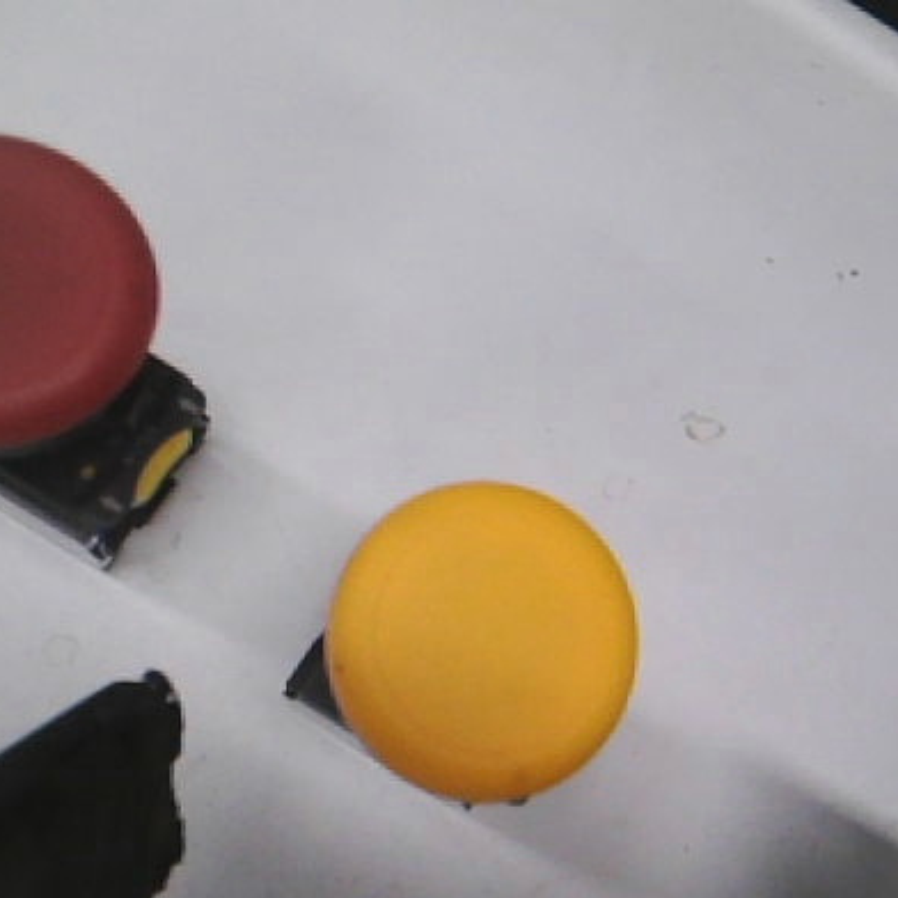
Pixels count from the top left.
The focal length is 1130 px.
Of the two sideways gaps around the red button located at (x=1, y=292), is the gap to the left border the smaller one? Yes.
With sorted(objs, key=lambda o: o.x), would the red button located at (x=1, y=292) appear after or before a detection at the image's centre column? Before.
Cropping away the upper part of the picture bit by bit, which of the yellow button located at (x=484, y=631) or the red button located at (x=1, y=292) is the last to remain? The yellow button.
